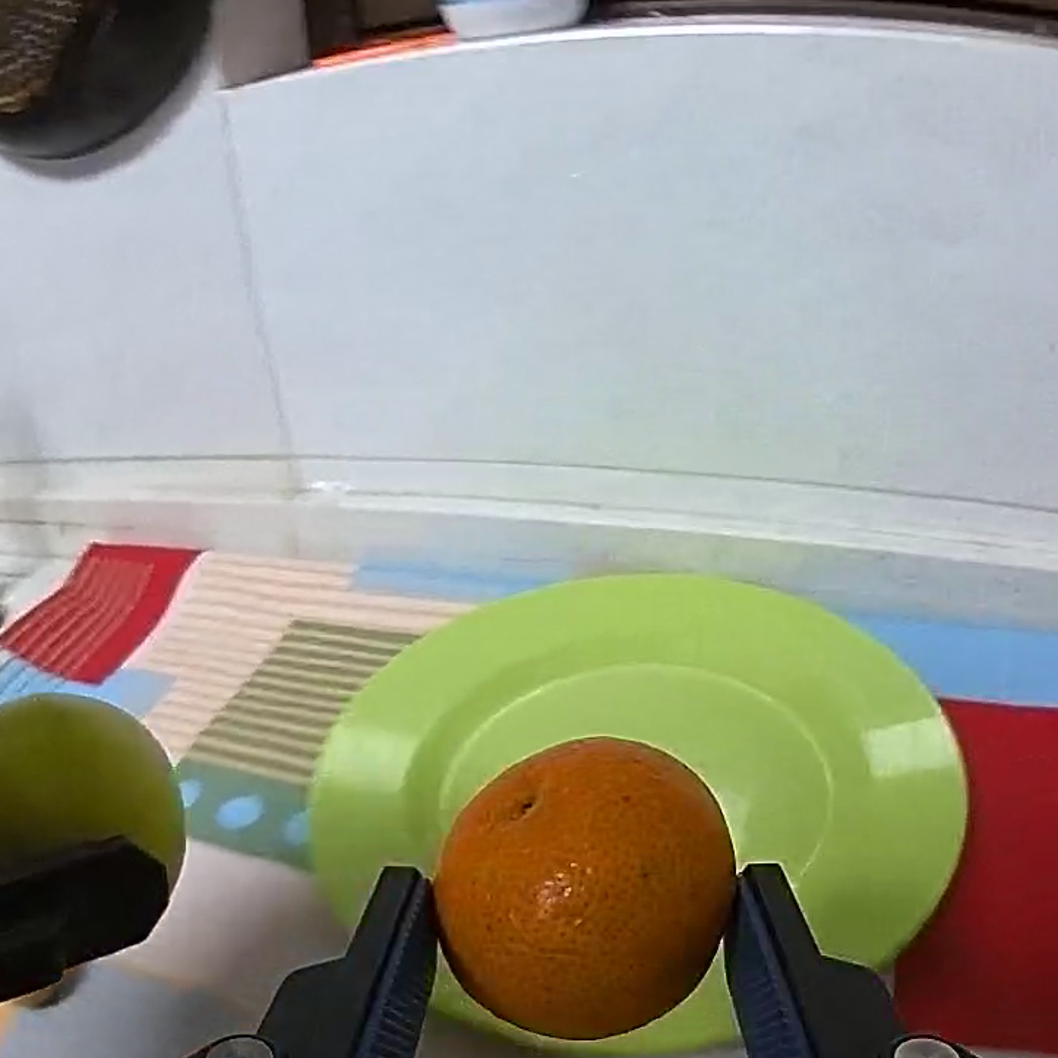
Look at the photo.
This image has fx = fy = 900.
the small orange fruit at pixel (586,877) span across (centimeters)	3.6
Euclidean distance the green plate at pixel (830,758) to the small orange fruit at pixel (586,877) (centimeters)	21.8
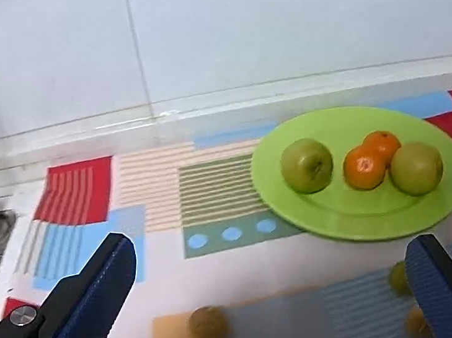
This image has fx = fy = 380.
the green apple at pixel (307,160) span across (centimeters)	4.7
Euclidean distance the lime green plate at pixel (383,213) to the green apple at pixel (307,160) (centimeters)	8.4
